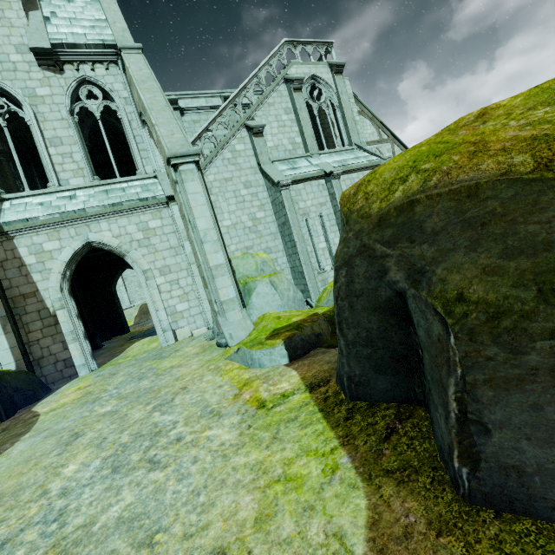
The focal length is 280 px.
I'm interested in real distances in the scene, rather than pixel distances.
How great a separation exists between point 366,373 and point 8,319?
11784mm

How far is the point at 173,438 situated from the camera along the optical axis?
4.11 meters

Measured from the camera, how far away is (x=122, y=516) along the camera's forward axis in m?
2.90

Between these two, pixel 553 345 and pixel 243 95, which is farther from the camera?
pixel 243 95

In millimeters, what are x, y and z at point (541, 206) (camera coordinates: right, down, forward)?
(2065, -553, 2170)

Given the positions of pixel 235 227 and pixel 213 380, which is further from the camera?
pixel 235 227

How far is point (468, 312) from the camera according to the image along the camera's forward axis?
2.19 metres

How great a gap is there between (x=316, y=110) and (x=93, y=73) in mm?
11182

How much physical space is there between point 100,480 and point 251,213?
41.4ft

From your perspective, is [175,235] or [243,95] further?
[243,95]

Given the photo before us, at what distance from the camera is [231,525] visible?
242 cm

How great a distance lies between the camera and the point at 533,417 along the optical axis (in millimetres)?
1822

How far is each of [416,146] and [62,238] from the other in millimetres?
11877

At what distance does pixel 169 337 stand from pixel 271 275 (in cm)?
534

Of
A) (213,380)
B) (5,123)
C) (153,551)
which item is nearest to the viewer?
(153,551)

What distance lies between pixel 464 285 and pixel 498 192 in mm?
890

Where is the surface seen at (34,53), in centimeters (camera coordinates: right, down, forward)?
(-922, -849, 1052)

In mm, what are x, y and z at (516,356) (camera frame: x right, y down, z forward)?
(1636, 543, 1900)

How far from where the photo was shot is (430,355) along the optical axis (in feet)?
8.52

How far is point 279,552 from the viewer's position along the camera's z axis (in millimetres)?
2076

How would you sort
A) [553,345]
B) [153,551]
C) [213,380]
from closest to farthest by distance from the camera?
[553,345] → [153,551] → [213,380]

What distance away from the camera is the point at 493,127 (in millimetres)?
3262

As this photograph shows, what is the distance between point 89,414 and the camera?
6098 millimetres
